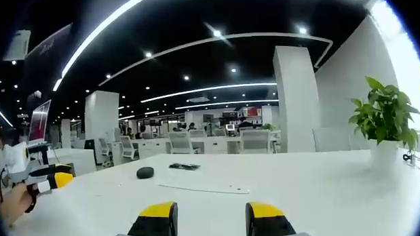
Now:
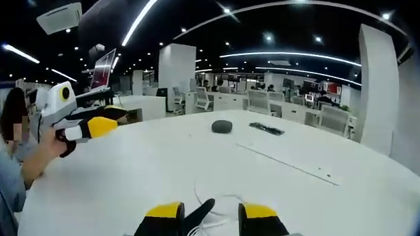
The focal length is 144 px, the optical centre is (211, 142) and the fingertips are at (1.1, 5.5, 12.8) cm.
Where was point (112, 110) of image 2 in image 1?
[60, 167]
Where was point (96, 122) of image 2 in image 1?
[59, 176]
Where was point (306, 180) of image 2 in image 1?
[218, 198]
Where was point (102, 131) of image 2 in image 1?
[64, 183]
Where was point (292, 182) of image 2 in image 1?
[205, 201]
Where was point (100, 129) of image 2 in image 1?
[63, 181]
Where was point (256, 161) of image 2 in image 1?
[176, 195]
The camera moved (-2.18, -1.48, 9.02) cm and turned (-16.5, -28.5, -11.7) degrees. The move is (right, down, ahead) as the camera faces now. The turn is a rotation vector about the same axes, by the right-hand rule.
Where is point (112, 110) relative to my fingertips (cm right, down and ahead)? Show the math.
In image 1: (60, 167)
Lens distortion: too large to triangulate
Estimated depth ≈ 21.1 cm
Right of the camera ≈ -18.0 cm
Down from the camera ≈ -5.9 cm
From the fingertips = (right, down, depth) − fingertips = (-18.0, -5.9, 21.1) − (1.1, 5.5, 12.8) = (-19.1, -11.4, 8.3) cm
Between the fingers? no
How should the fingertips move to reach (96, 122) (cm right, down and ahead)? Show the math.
In image 1: (59, 176)
Lens distortion: too large to triangulate
Estimated depth ≈ 17.3 cm
Right of the camera ≈ -18.4 cm
Down from the camera ≈ -3.2 cm
From the fingertips = (right, down, depth) − fingertips = (-18.4, -3.2, 17.3) − (1.1, 5.5, 12.8) = (-19.5, -8.7, 4.5) cm
Between the fingers? no
